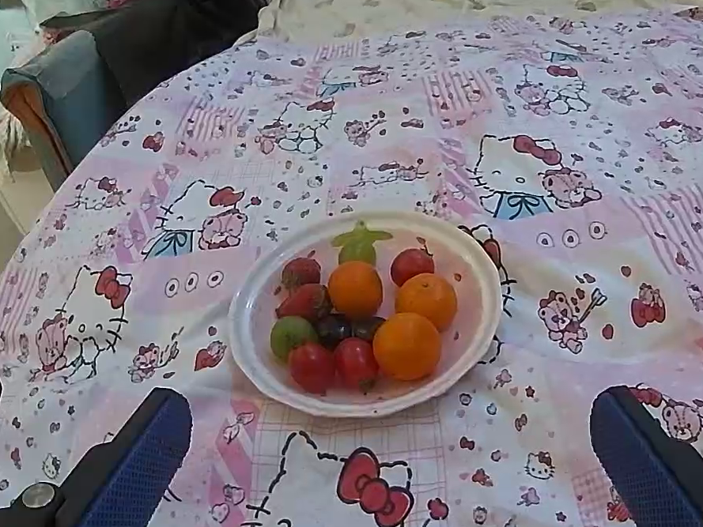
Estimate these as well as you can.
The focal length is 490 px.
Find the true width of the orange seen at (407, 342).
4.3 centimetres.
Estimate, in the real 3D scene, the distance from the pink cartoon-print bedspread seen at (701, 231) to the white plate seen at (464, 264).
20.1 centimetres.
